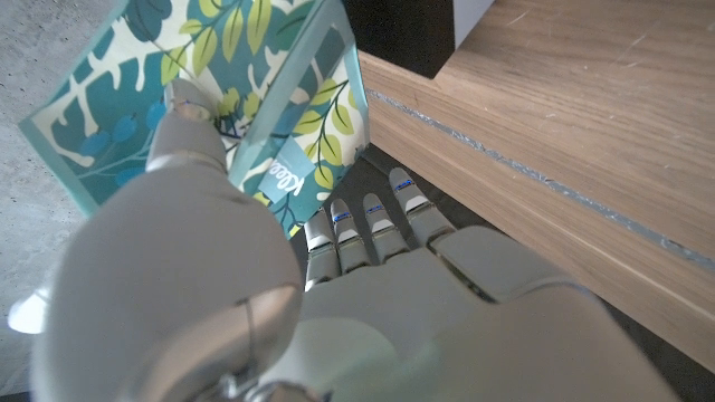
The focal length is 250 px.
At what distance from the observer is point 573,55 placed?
176 millimetres

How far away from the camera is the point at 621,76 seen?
16.5 centimetres

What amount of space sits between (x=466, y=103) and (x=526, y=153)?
0.289 ft

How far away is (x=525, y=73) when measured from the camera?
213 millimetres

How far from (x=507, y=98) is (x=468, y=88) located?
45 millimetres

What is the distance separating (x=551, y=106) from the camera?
0.723 ft

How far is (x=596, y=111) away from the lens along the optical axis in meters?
0.195

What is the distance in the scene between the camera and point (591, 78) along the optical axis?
179 millimetres

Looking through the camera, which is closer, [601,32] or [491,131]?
[601,32]

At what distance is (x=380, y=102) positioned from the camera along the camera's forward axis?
496 mm

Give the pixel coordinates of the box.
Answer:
(240,89)

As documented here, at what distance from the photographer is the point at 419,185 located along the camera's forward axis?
66.5 centimetres

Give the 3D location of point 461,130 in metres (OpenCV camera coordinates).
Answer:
(0.156, -0.100, 0.355)

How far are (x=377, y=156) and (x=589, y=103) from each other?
0.568m

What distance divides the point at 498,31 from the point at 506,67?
32 millimetres

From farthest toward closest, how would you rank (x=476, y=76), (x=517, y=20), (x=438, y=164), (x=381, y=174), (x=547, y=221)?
(x=381, y=174) → (x=438, y=164) → (x=547, y=221) → (x=476, y=76) → (x=517, y=20)

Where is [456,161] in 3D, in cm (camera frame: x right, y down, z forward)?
(18.8, -7.5, 45.0)

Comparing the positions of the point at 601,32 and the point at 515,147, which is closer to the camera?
the point at 601,32
